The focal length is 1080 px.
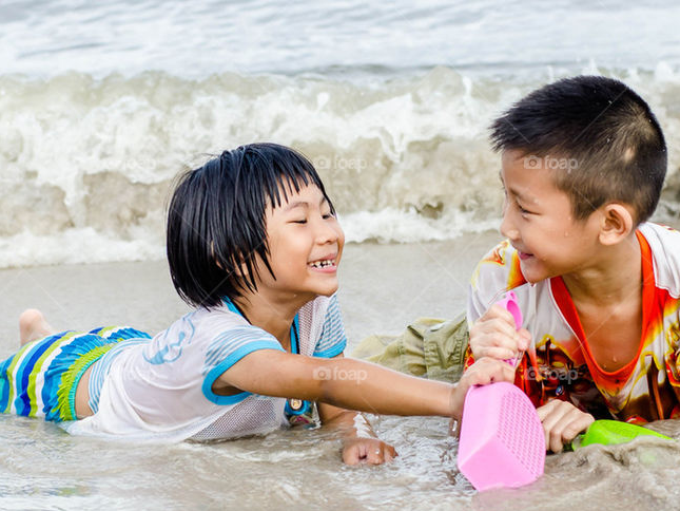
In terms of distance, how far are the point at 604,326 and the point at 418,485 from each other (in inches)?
29.3

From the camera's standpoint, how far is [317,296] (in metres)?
2.92

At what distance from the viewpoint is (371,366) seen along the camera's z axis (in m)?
2.58

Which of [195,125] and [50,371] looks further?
[195,125]

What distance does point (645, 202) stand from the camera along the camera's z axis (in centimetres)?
278

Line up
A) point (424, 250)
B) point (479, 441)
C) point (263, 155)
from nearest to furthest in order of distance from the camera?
point (479, 441) < point (263, 155) < point (424, 250)

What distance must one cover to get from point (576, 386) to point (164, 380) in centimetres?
115

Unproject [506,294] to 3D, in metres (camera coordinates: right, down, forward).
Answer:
(0.46, 0.11, 2.97)

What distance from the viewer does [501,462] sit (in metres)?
2.44

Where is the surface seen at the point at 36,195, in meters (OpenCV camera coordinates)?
(-1.55, -0.30, 5.47)

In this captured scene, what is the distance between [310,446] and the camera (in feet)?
9.59

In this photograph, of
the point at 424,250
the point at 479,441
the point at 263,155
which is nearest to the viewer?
the point at 479,441

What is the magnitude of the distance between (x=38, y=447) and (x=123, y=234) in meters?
2.49

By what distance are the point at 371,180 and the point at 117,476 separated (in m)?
3.08

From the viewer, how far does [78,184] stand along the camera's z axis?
5.48m

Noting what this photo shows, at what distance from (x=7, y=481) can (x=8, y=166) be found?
10.7 ft

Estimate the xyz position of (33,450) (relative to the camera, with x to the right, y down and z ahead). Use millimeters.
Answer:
(-832, 527, 2919)

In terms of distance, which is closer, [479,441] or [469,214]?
[479,441]

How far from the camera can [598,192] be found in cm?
270

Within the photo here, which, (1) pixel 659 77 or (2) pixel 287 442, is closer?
(2) pixel 287 442

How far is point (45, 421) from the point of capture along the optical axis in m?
3.20

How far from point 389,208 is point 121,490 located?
3.04m

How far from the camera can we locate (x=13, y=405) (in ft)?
10.8
